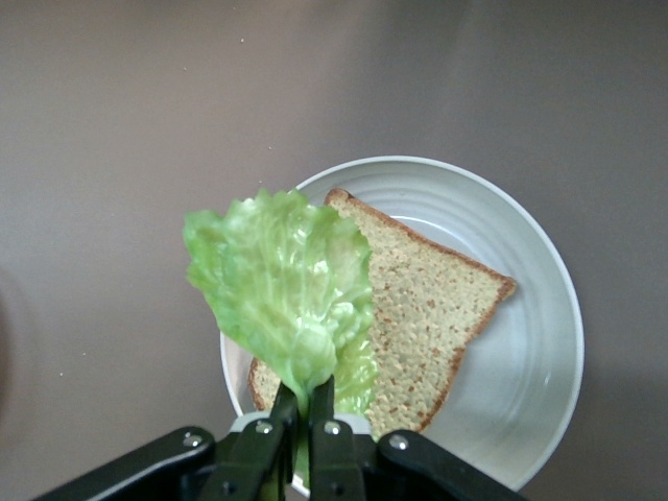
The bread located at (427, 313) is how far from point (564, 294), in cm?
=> Approx. 6.8 centimetres.
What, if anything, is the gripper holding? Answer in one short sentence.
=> The gripper is holding a piece of lettuce.
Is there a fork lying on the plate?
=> No, there isn't.
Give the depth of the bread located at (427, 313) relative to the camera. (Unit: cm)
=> Approx. 21.8 centimetres.
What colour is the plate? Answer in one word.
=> White
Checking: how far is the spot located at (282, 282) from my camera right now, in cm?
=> Approx. 14.5 centimetres.
